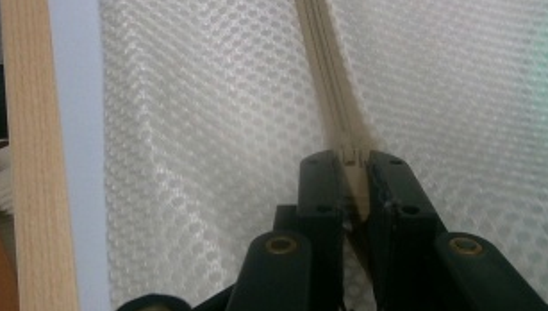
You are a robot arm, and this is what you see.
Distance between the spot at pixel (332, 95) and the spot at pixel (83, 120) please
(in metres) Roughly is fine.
0.09 metres
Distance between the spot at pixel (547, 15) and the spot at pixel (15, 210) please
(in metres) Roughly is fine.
0.20 metres
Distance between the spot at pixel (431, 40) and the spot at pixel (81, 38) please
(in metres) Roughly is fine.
0.13 metres
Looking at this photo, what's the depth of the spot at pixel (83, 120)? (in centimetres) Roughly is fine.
14 centimetres
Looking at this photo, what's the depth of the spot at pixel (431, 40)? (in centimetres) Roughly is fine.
14 centimetres
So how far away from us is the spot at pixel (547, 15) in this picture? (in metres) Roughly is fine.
0.13 metres
